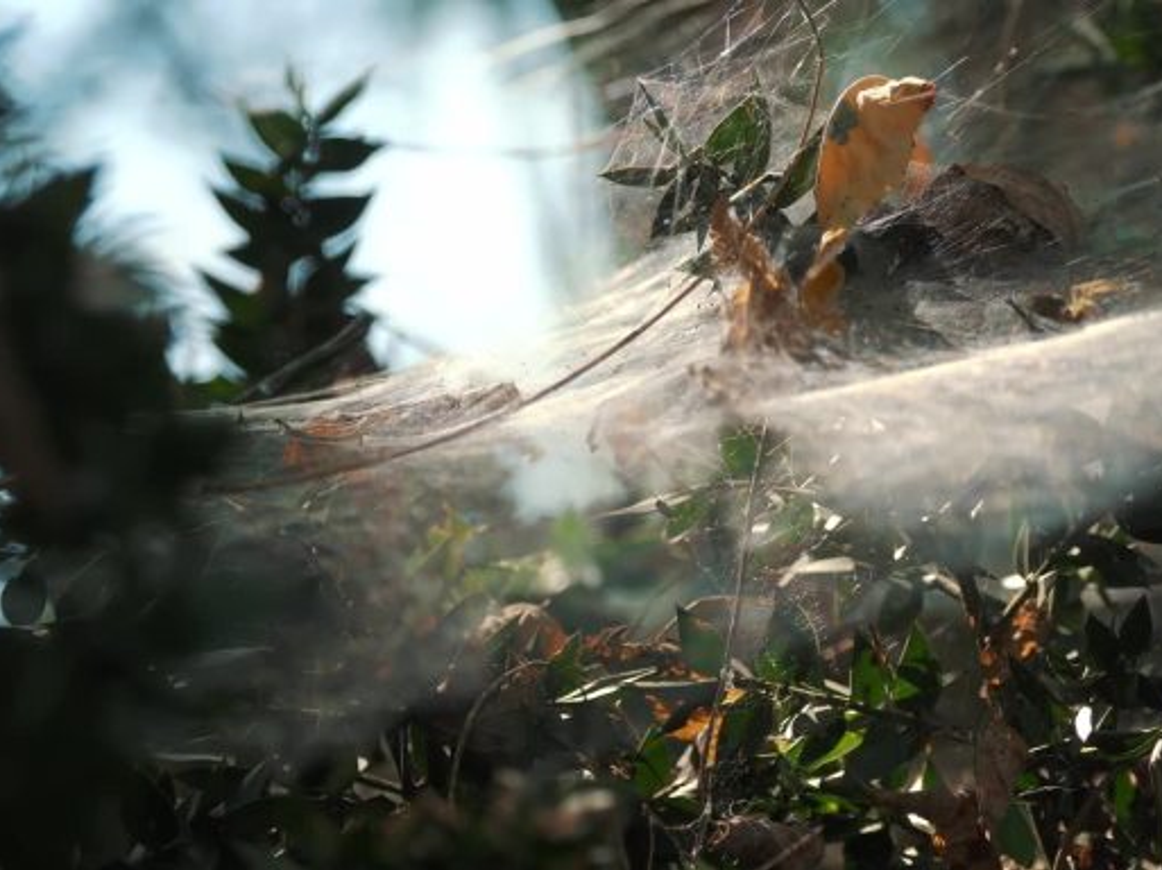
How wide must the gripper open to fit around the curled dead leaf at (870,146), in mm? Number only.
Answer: 25
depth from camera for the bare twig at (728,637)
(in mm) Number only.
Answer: 527
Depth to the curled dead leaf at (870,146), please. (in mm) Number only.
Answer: 524
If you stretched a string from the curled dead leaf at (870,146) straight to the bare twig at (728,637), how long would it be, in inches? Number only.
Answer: 4.6
